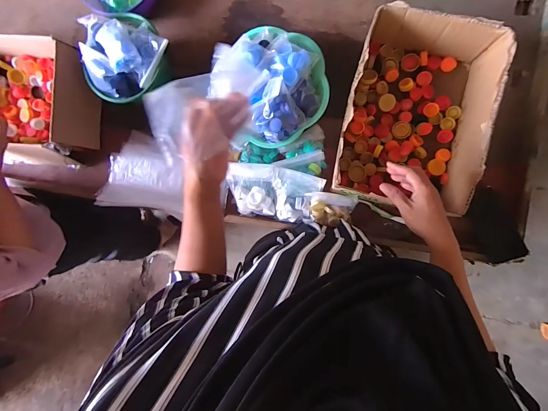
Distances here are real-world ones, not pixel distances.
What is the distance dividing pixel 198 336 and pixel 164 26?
2.480ft

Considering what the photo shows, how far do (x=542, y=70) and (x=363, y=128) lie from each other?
394 millimetres

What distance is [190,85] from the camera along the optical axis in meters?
0.382

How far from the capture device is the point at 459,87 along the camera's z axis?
635 mm

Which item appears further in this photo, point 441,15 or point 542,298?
point 542,298

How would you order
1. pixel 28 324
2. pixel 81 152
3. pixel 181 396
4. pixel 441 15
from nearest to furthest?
pixel 181 396, pixel 441 15, pixel 81 152, pixel 28 324

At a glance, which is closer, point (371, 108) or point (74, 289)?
point (371, 108)

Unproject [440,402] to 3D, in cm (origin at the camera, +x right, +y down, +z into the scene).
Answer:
(11.8, 14.0, 19.8)

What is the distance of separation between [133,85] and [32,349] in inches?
70.37

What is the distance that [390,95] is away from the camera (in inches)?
24.88

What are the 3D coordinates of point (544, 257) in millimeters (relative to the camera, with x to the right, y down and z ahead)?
(1298, 250, 1338)

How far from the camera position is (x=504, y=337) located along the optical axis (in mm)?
1379

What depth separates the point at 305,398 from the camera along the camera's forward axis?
0.197 meters

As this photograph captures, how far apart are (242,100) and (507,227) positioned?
2.032 ft

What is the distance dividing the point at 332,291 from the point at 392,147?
0.486 meters

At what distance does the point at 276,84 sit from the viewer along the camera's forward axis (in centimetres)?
57.5

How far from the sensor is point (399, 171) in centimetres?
47.5

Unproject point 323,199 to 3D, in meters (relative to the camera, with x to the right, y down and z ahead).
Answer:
(0.110, -0.013, 0.624)

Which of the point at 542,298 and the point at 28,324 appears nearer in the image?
the point at 542,298

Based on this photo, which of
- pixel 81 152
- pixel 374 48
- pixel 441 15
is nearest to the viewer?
pixel 441 15

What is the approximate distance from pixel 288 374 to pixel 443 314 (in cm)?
15.8

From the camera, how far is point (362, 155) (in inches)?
25.55

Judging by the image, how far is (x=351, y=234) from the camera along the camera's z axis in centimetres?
50.2
